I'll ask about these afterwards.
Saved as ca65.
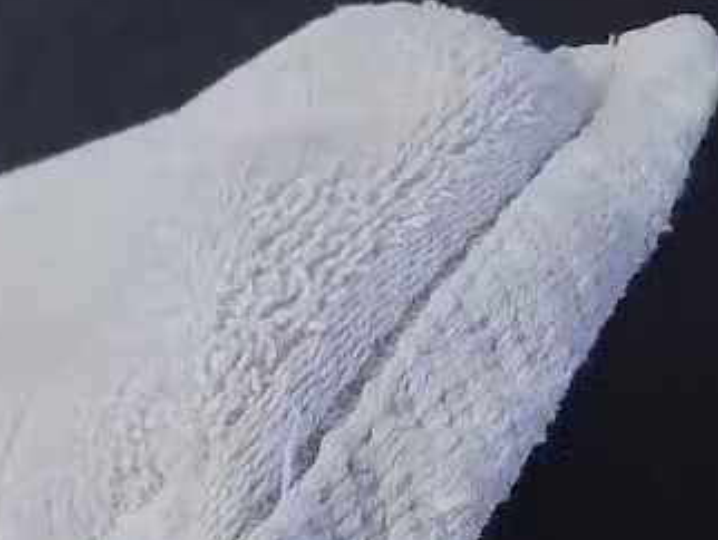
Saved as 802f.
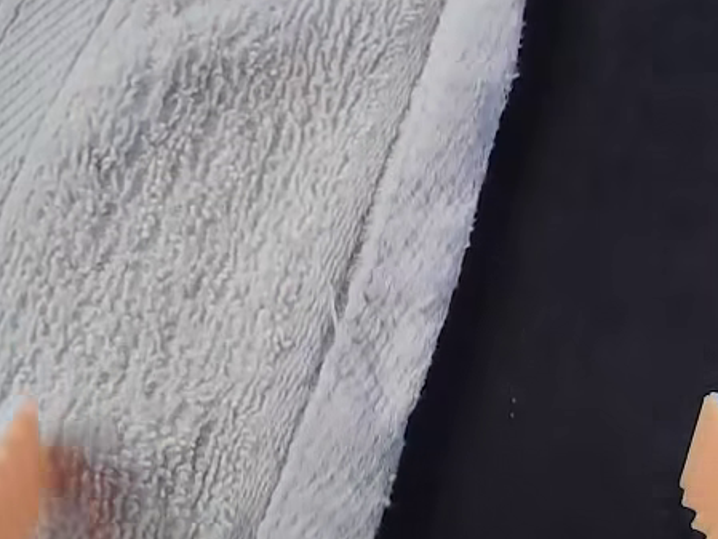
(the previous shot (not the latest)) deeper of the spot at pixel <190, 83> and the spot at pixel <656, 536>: the spot at pixel <190, 83>
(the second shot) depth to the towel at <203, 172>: 0.13 m
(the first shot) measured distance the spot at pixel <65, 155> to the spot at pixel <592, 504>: 0.12 m
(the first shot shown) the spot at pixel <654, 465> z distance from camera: 0.21 m
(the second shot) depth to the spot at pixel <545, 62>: 0.14 m
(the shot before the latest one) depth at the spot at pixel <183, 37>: 0.26 m
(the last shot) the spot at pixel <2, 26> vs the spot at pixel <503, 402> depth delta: 0.02 m
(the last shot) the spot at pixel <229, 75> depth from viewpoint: 0.13 m
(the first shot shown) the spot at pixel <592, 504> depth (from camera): 0.21 m
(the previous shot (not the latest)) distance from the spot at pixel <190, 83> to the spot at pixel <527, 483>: 0.11 m
